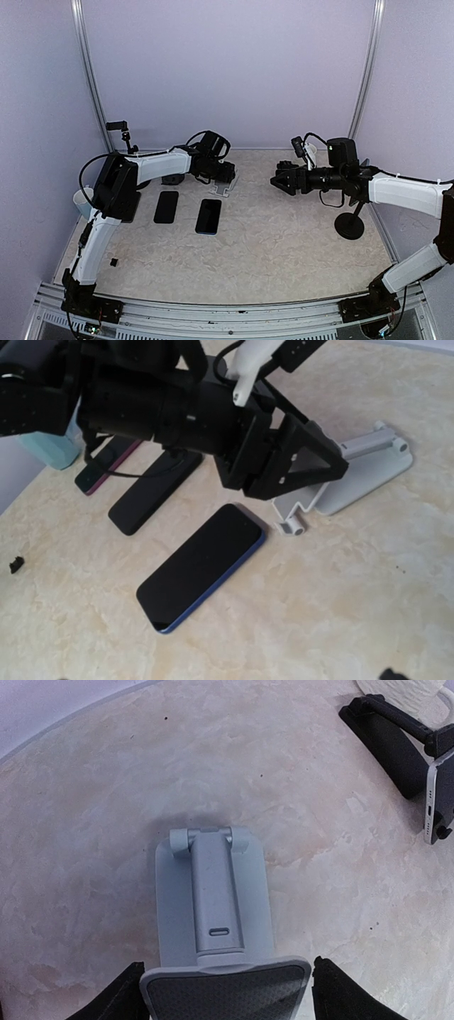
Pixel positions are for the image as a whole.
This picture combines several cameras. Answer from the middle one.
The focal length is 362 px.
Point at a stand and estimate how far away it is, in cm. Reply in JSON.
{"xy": [369, 464], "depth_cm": 34.1}
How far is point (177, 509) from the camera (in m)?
0.44
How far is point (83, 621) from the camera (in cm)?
40.4
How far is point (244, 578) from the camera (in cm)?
34.3
